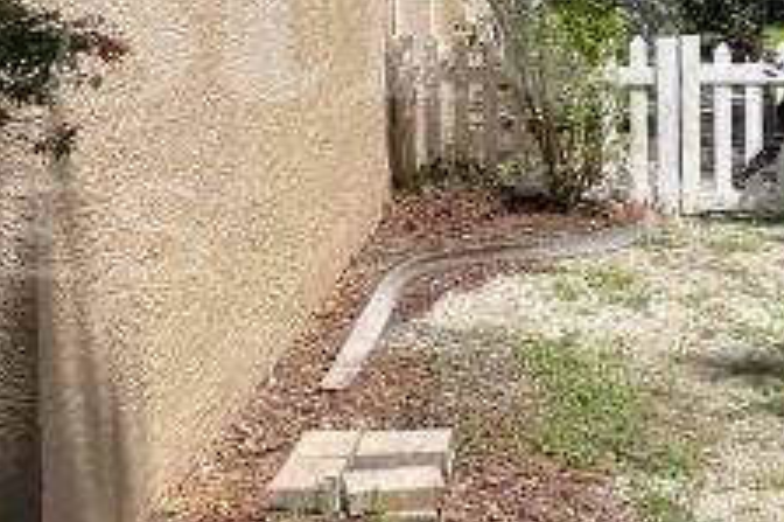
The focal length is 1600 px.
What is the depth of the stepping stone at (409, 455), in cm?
512.9
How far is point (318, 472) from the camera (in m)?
4.953
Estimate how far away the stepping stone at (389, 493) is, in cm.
478.1
